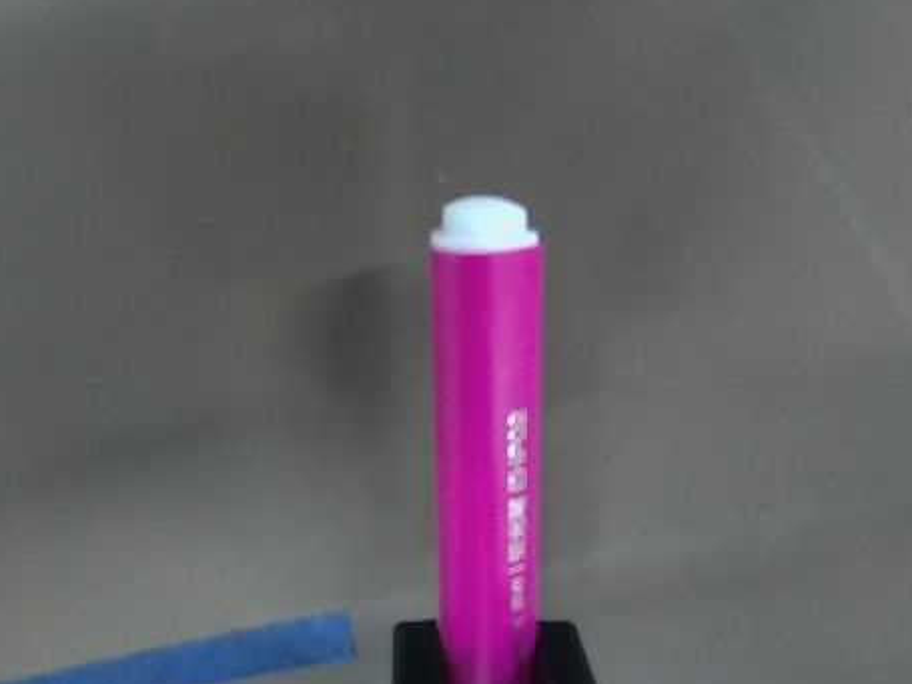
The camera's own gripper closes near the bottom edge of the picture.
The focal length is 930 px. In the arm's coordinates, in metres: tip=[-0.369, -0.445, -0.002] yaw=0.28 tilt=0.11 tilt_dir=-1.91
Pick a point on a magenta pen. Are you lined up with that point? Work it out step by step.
Magenta pen: at (488, 464)
Spot straight below the gripper: (484, 680)
Error right in the picture ≈ 0.000 m
Error up in the picture ≈ 0.045 m
Picture right, in the arm's axes = (cos(yaw), sin(yaw)) = (cos(0.28), sin(0.28)) = (0.961, 0.276)
Picture up, in the arm's axes = (-sin(yaw), cos(yaw)) = (-0.276, 0.961)
Move = error right * picture right + error up * picture up = 0.000 * (0.961, 0.276) + 0.045 * (-0.276, 0.961) = (-0.012, 0.043) m
Goal = tip + move = (-0.369, -0.445) + (-0.012, 0.043) = (-0.381, -0.402) m
Distance to move = sqrt((-0.012)^2 + 0.043^2) = 0.045 m
Lined up (within 0.02 m)? 0.045 >= 0.02, so no
